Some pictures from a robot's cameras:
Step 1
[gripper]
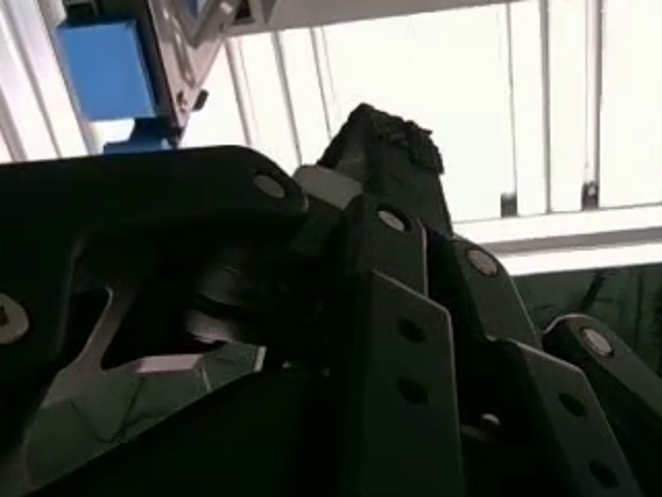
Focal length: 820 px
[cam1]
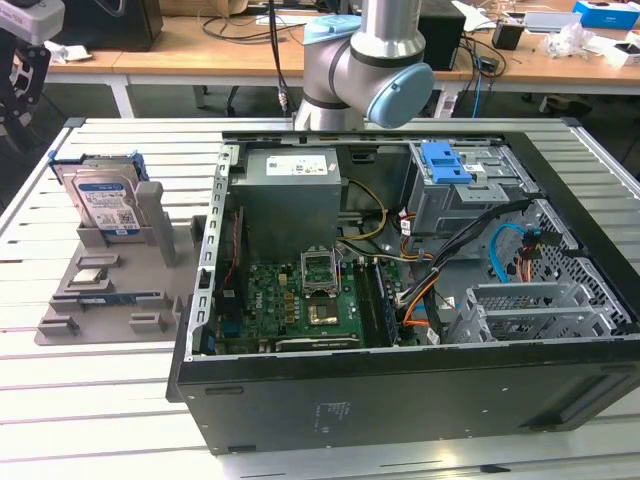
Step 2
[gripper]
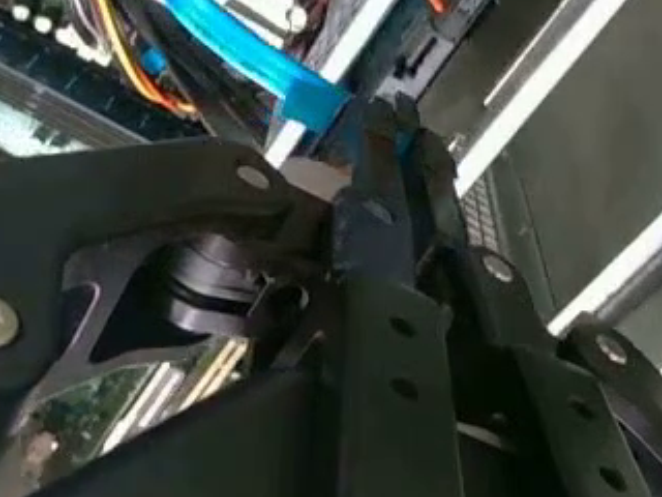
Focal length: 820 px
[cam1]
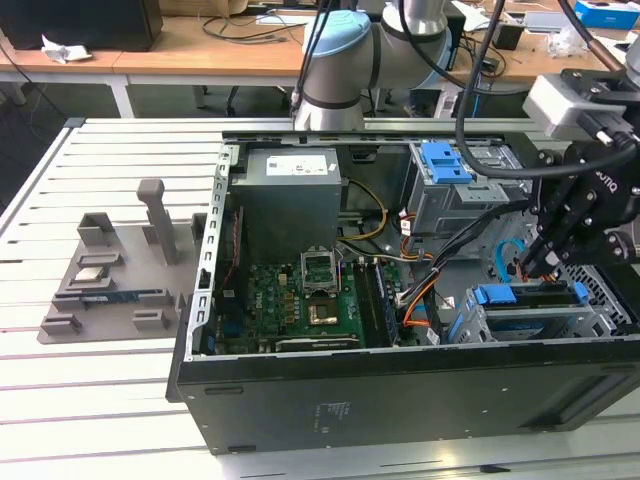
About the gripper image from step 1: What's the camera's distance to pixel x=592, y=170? About 15.7 inches.
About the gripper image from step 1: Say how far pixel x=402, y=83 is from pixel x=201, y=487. About 12.7 inches.
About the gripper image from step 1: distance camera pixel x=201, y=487 About 2.8 inches.
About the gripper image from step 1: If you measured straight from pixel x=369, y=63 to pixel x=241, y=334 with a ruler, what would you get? About 11.0 inches.
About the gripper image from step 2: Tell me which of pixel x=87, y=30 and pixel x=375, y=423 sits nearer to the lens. Pixel x=375, y=423.
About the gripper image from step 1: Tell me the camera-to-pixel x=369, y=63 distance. About 14.6 inches.
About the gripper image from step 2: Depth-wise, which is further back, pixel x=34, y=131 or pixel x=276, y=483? Pixel x=34, y=131.
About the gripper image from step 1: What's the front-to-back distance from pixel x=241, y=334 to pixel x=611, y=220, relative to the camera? About 11.9 inches.
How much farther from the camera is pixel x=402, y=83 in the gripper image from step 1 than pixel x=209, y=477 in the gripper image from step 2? 12.0 inches.
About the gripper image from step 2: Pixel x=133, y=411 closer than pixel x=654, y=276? No.
